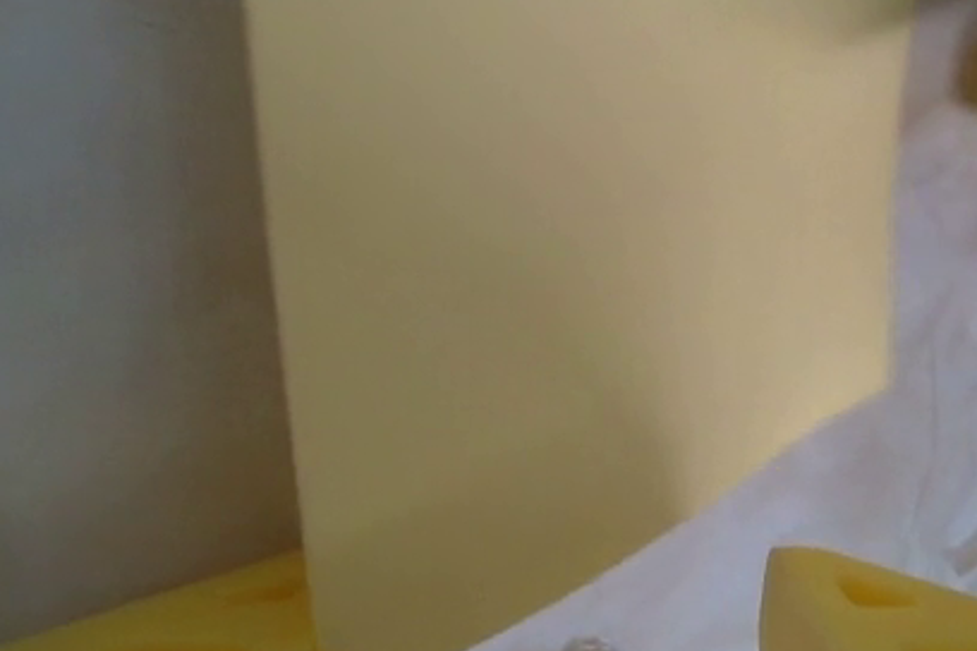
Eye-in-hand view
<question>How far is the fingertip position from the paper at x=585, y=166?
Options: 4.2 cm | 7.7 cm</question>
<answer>4.2 cm</answer>
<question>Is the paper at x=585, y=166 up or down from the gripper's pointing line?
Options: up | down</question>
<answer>up</answer>
